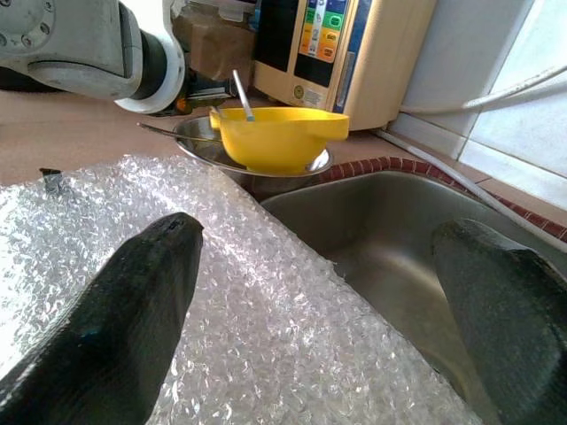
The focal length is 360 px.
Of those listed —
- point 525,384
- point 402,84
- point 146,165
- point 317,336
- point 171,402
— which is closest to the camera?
point 525,384

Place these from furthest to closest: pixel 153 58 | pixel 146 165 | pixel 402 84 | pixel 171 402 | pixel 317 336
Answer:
1. pixel 402 84
2. pixel 146 165
3. pixel 153 58
4. pixel 317 336
5. pixel 171 402

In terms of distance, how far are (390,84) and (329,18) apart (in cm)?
12.7

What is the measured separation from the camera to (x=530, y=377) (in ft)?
0.21

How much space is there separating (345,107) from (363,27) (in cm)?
9.9

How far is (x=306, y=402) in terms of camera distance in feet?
0.48

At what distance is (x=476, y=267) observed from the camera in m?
0.08

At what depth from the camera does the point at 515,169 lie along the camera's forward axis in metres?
0.49

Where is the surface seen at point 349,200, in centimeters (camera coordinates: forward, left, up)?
(46.6, -8.9, 1.0)

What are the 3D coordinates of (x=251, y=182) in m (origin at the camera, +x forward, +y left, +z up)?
(0.321, 0.028, 0.022)

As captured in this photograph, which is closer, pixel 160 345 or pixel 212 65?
pixel 160 345

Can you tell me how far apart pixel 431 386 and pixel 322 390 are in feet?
0.18

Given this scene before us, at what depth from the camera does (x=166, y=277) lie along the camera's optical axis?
7.4cm

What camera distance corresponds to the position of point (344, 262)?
0.51 metres

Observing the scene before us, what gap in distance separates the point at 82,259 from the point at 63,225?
0.04 m

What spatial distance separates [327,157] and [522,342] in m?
0.31

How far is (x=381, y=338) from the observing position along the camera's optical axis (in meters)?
0.18

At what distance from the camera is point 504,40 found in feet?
1.55

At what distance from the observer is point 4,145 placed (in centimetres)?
33.2

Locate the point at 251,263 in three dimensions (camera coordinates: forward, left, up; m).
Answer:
(0.213, 0.018, -0.033)

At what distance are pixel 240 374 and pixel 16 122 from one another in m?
0.38

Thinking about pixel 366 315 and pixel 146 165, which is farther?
pixel 146 165
